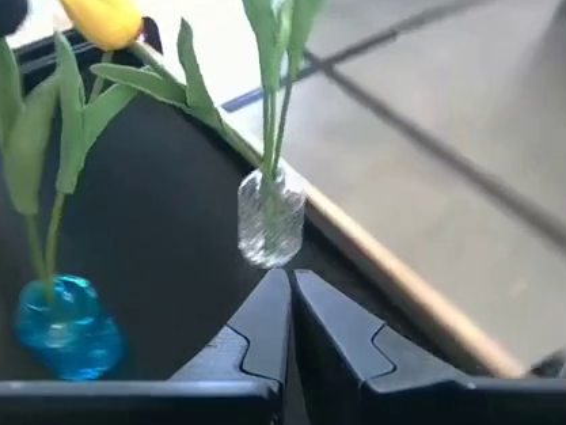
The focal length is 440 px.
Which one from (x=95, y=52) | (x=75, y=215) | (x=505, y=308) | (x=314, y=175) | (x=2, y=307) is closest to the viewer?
(x=2, y=307)

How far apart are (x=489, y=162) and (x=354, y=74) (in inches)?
28.33

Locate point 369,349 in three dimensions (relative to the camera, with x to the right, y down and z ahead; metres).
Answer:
(0.013, 0.021, 0.067)

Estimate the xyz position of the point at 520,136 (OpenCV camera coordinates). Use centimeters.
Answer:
(97.1, -31.2, 186.1)

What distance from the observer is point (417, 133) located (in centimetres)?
184.6

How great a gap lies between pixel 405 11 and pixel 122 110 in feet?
7.358

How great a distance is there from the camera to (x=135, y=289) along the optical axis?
1.422ft

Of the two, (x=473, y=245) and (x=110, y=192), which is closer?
(x=110, y=192)

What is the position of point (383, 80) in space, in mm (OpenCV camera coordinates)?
(457, -604, 2054)

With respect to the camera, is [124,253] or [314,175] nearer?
[124,253]

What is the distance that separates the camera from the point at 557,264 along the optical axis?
1.494m

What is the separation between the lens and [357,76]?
206.1cm

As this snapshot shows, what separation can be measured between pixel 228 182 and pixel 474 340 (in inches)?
12.10

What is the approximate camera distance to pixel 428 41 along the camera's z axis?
7.420 ft

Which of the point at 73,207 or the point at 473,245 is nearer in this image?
the point at 73,207

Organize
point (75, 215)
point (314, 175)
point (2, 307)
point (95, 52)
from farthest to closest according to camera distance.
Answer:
point (314, 175) > point (95, 52) > point (75, 215) > point (2, 307)

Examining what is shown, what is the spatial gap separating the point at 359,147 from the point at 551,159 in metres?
0.758

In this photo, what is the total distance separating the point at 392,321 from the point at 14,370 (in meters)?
0.352

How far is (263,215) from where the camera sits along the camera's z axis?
39.8 centimetres

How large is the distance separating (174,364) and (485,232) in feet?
4.628

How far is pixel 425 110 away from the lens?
193.8 cm

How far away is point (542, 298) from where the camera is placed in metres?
1.414

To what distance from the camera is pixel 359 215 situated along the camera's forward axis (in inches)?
62.00
